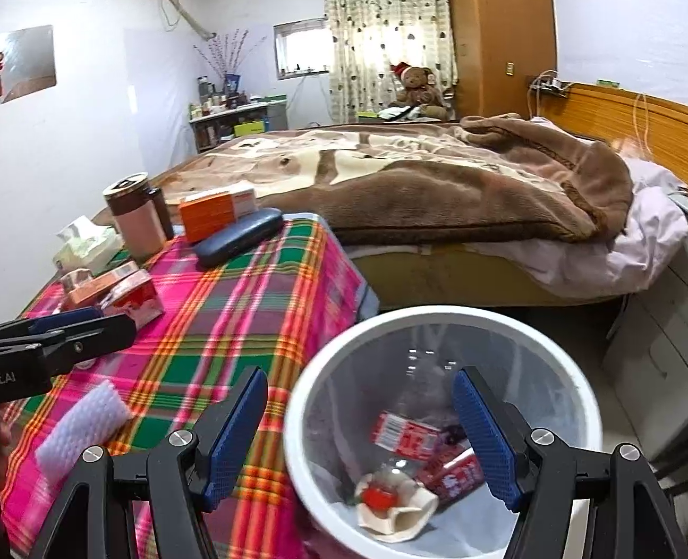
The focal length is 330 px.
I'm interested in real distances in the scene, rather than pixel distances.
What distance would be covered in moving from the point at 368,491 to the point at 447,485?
77mm

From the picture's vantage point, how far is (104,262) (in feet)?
1.606

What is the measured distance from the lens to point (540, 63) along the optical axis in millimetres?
1442

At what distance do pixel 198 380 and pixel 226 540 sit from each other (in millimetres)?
148

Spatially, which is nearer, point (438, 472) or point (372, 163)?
point (438, 472)

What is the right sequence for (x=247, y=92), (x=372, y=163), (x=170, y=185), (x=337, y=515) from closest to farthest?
(x=337, y=515), (x=372, y=163), (x=170, y=185), (x=247, y=92)

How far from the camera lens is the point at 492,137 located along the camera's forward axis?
1167mm

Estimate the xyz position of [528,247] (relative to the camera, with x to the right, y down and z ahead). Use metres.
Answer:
(0.377, -0.068, 0.595)

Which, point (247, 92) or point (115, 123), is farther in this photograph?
point (247, 92)

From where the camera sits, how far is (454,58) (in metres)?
2.047

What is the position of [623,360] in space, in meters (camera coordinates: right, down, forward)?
(0.767, 0.216, 0.634)

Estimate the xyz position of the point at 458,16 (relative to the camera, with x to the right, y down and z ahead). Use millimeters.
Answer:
(809, -1936, 1707)

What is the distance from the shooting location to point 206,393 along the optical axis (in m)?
0.251

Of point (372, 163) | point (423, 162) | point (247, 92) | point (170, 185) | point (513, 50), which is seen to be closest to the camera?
point (423, 162)

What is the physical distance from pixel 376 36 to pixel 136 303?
8.891ft

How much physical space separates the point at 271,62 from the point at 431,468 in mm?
2994

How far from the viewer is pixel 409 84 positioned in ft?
7.352

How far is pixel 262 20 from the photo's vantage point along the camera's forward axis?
2101 mm

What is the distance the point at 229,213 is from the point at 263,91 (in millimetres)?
2557

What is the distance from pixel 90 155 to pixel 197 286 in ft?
5.527

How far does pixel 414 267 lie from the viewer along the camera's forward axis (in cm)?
68.8

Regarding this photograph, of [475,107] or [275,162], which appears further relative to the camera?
[475,107]

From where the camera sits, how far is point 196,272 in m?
0.426
